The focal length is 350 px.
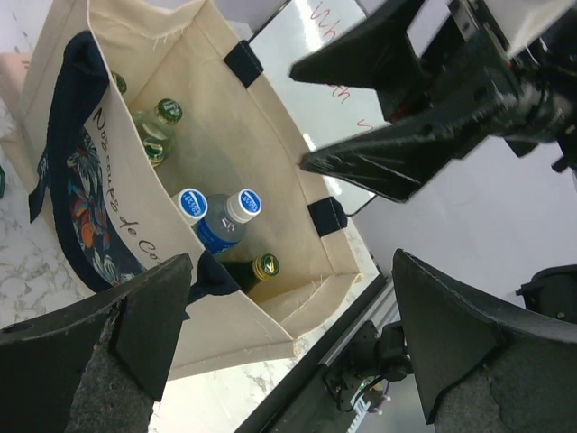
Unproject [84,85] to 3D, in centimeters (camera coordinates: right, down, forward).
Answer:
(-14.9, -9.4, 24.9)

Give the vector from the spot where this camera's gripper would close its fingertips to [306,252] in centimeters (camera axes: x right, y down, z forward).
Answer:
(1.5, 1.9, 24.3)

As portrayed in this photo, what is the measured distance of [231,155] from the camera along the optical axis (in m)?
0.429

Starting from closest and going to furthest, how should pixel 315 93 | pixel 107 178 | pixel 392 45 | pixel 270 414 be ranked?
pixel 392 45
pixel 107 178
pixel 270 414
pixel 315 93

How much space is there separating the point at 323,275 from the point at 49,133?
0.281m

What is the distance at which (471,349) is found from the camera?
8.3 cm

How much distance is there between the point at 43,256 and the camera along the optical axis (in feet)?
1.302

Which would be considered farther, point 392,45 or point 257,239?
point 257,239

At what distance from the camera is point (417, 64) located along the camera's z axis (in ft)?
0.832

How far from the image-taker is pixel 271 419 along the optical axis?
0.530 m

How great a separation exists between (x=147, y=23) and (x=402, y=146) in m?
0.246

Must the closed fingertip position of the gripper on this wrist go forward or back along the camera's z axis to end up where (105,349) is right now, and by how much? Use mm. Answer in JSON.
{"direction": "back", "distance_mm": 67}

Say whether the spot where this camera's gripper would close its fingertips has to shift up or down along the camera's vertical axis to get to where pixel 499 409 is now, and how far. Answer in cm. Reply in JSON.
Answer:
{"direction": "down", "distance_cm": 2.2}

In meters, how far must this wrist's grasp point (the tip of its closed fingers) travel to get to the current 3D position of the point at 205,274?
0.114

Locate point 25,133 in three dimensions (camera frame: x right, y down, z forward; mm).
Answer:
(-299, -94, 389)

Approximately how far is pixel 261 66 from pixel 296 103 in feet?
1.151

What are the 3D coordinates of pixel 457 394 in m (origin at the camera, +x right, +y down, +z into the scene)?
(0.043, 0.046, 0.091)

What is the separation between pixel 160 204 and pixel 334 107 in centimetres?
55.2

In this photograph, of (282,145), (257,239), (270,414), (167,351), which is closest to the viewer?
(167,351)

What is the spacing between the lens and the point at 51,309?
384 millimetres

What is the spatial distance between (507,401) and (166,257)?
25.7 cm

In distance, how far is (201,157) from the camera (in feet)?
1.467

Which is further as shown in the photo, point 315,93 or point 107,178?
point 315,93

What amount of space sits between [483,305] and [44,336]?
0.098m

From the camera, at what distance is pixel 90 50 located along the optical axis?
0.241m

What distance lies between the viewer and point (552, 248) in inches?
28.27

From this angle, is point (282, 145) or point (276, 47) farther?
point (276, 47)
